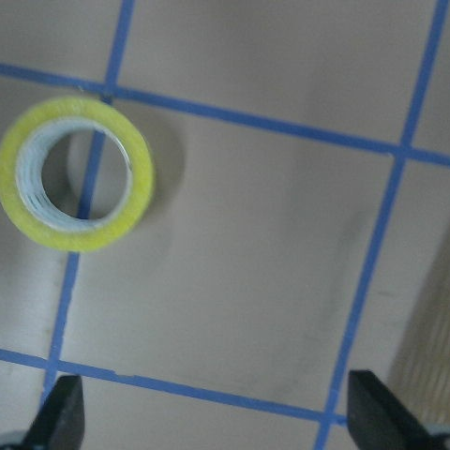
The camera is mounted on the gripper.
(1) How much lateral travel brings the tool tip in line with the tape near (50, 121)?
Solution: left 10 centimetres
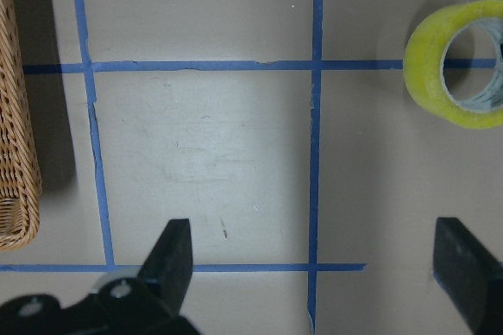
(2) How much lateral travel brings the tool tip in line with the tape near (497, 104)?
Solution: right 18 centimetres
